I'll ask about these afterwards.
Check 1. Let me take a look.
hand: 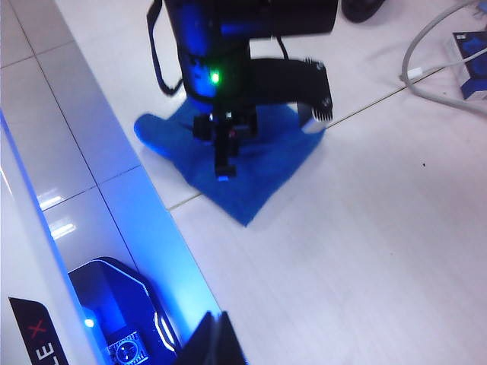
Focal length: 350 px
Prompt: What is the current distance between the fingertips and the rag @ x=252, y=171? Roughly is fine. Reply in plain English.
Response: Approximately 29 cm.

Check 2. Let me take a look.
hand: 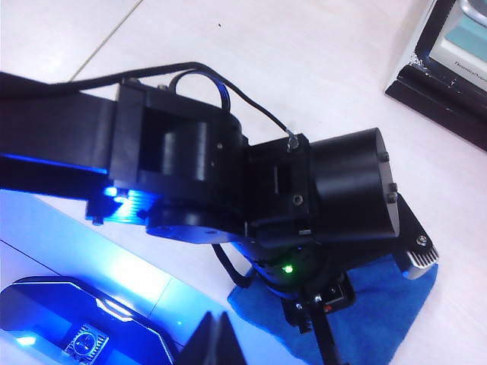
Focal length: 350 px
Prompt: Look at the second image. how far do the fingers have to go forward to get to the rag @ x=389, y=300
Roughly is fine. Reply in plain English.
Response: Something like 17 cm.

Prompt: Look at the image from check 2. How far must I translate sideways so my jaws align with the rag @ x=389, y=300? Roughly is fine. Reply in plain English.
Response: About 14 cm to the right.

